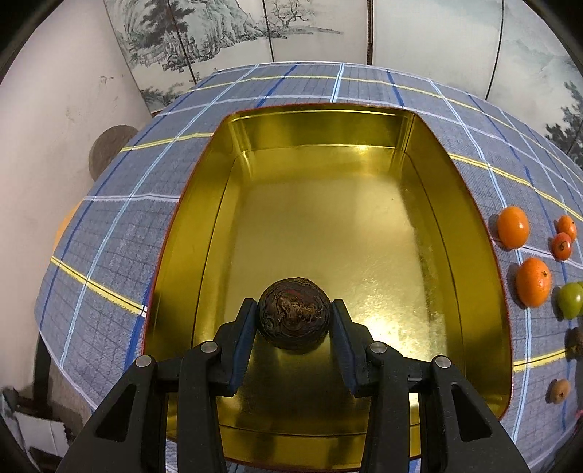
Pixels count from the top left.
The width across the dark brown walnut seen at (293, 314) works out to 37 mm.
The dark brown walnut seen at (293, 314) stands 31 mm high.
